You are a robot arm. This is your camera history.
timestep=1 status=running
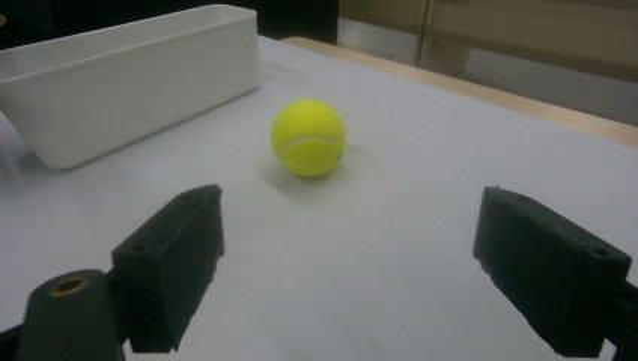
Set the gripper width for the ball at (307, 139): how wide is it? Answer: It's about 6.2 centimeters across.
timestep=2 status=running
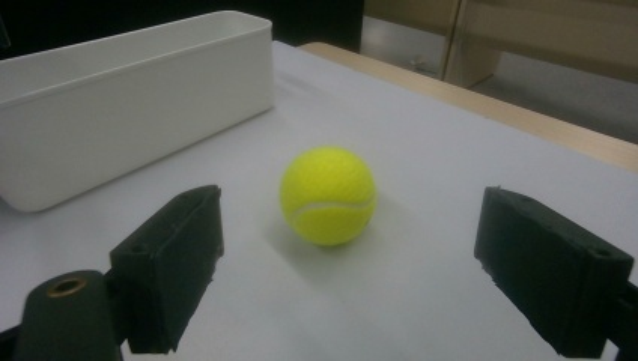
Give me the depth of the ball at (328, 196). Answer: It's roughly 19.9 centimeters from the lens.
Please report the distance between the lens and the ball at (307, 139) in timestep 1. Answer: The ball at (307, 139) in timestep 1 sits about 26.2 centimeters away.
